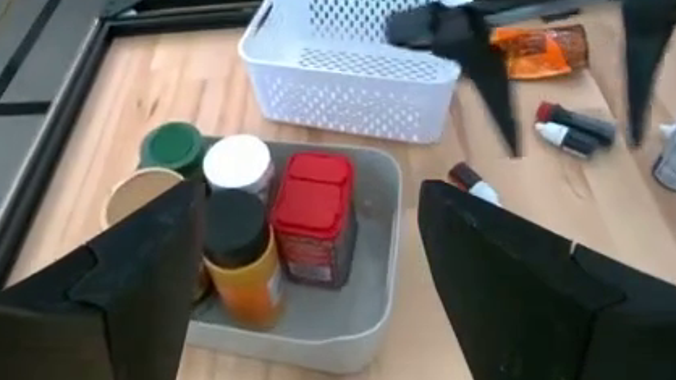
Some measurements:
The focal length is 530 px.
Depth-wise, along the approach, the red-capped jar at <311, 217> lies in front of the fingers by 20.1 cm.
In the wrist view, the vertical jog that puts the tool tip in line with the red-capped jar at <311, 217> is 12.2 cm down.
